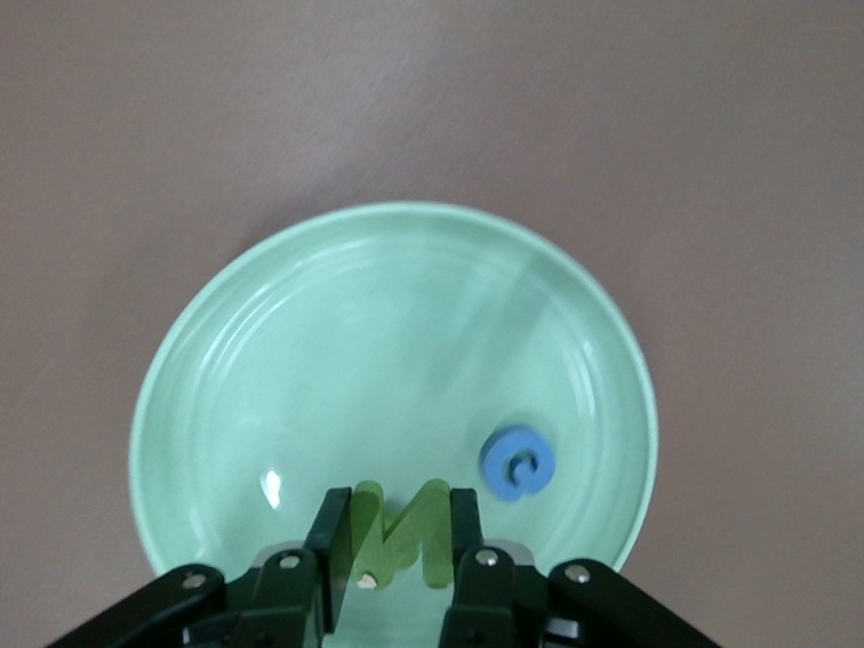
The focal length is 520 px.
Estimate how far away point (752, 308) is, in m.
0.23
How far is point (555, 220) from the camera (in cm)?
21.2
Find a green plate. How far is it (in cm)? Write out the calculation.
Location: (365, 347)
Edges: (140, 395), (650, 382)
Span in pixels = √((650 - 140)² + (395 - 382)²) = 510 px
Real span ≈ 18.5 cm
Distance from the camera = focal length × real span / span in pixels = 520 × 18.5 / 510 = 18.9 cm
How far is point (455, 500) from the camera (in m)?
0.15
